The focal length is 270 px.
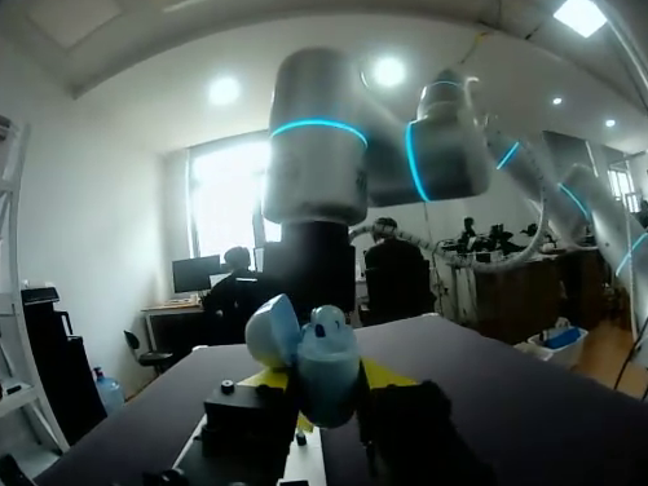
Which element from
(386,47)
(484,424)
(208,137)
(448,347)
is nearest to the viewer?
(484,424)

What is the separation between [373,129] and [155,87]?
235.2cm

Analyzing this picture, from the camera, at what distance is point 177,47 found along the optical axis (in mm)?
1341

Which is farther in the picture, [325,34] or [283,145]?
[325,34]

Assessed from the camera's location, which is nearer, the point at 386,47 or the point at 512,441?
the point at 512,441

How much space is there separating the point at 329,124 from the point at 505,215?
3.23m

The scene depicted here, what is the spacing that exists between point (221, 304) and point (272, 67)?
1.88 meters

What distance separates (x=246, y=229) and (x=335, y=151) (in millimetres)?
2840

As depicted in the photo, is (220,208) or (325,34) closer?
(325,34)

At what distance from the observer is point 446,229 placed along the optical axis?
278.5 cm

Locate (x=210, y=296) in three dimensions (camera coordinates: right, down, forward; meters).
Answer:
(-0.765, 0.353, 1.690)

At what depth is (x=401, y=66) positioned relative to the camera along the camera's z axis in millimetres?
2048

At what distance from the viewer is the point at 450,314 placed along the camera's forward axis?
7.989 feet

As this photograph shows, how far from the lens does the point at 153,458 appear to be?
188 mm

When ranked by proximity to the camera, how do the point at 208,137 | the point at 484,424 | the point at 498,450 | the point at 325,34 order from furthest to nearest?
the point at 208,137 → the point at 325,34 → the point at 484,424 → the point at 498,450

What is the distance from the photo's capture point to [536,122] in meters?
2.60

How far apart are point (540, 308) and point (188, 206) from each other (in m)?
3.48

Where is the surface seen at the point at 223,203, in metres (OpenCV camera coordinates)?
(-1.143, -0.457, 2.929)

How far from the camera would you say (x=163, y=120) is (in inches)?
85.90

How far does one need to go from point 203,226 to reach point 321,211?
10.016 ft

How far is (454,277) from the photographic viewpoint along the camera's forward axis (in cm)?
235.0

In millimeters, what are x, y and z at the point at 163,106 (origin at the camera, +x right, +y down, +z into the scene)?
(-1472, -1281, 1965)

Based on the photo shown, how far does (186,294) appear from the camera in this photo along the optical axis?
2.66 meters
